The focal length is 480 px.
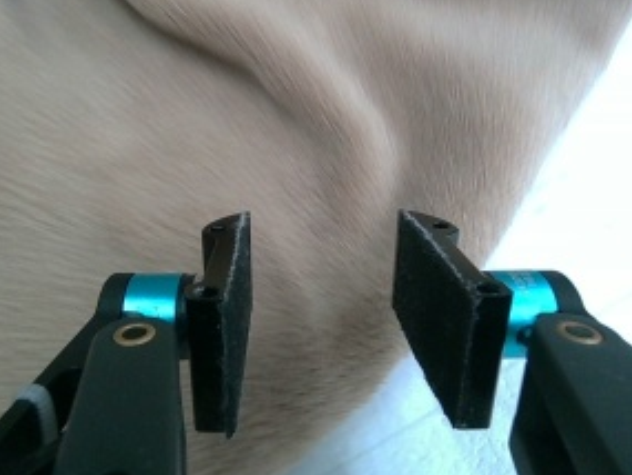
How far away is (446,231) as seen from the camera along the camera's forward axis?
9.4cm

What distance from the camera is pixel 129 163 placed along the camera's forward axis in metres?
0.14

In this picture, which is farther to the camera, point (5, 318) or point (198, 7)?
point (198, 7)

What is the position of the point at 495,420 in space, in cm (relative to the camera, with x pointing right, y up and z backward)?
(4.3, -4.5, -12.2)

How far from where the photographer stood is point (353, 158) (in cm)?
13.9

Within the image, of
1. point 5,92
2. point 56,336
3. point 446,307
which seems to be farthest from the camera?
point 5,92

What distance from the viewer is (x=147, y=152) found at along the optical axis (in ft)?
0.48

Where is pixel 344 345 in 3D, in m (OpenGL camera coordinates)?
(0.006, -0.023, -0.106)

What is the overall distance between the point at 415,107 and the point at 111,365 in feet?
0.41

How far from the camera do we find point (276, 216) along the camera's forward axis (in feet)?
0.43

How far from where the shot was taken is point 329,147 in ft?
0.48

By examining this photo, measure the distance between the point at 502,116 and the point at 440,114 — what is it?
0.71 inches

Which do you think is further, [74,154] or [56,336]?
[74,154]

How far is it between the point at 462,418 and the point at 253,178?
0.292ft

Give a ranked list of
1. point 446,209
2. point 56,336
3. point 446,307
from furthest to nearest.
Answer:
point 446,209 → point 56,336 → point 446,307

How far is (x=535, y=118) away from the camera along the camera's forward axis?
0.15 m

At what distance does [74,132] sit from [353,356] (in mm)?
115

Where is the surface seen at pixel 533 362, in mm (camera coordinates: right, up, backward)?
(31, -18, -72)

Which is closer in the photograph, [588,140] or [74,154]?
[74,154]

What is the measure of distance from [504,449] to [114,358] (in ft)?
0.32

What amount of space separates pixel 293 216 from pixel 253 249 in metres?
0.01

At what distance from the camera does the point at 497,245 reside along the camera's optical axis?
0.14m

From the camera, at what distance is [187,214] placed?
133mm
